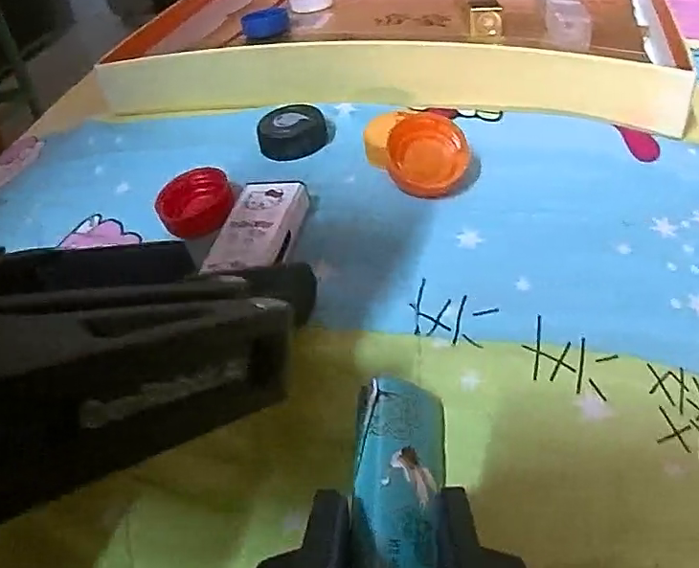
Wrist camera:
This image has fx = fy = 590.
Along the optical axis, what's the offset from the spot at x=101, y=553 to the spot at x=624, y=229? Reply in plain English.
The spot at x=624, y=229 is farther from the camera than the spot at x=101, y=553 by 53 millimetres.

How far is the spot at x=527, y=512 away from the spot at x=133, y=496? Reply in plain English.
The 3D distance between the spot at x=527, y=512 and the spot at x=133, y=496 comes to 105 millimetres.

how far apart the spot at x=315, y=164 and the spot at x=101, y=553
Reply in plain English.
The Euclidean distance from the spot at x=315, y=164 to the spot at x=101, y=553 measures 169 millimetres.

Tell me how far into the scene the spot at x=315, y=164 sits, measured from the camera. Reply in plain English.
The distance between the lens and the spot at x=315, y=164 is 242 millimetres.

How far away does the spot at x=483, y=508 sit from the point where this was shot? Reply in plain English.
The image puts the spot at x=483, y=508 at a depth of 130 millimetres.

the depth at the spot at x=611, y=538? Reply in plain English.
The image puts the spot at x=611, y=538 at a depth of 119 millimetres.

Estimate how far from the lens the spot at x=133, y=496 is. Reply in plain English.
The range from the camera to the spot at x=133, y=496 is 147 millimetres.

